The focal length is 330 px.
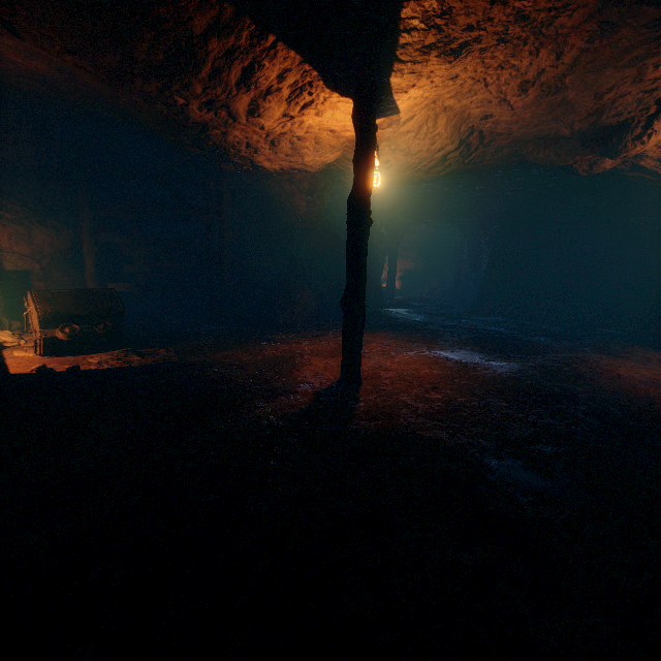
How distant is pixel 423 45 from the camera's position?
13.8 ft

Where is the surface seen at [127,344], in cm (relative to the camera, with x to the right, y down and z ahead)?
(-458, 31, 746)

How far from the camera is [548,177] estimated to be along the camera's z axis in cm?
1101

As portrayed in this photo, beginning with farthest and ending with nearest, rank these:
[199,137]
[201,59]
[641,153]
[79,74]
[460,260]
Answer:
[460,260] > [641,153] > [199,137] > [79,74] > [201,59]

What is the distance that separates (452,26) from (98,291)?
792 cm

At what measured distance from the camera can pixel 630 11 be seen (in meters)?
4.28

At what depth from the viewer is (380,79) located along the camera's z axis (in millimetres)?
4969

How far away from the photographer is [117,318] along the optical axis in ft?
24.0

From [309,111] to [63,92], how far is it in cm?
485

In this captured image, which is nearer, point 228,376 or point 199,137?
point 228,376

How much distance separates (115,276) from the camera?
34.8ft

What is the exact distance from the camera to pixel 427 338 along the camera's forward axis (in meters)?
9.42

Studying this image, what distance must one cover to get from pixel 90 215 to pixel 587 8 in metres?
10.7

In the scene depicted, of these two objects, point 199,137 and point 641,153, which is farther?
point 641,153

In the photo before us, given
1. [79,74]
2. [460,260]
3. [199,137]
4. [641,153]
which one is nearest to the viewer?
[79,74]

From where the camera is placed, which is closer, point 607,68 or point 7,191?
point 607,68

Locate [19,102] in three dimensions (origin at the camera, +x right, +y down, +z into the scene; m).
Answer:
(-6.78, -4.96, 7.20)

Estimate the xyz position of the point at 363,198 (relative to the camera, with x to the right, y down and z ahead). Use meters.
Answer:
(0.52, -2.09, 5.26)

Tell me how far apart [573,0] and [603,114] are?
3.50 meters

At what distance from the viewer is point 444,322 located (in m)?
12.6

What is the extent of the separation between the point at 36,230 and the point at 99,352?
4489 mm

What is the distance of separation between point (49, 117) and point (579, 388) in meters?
12.7

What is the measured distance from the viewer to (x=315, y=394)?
5.32m
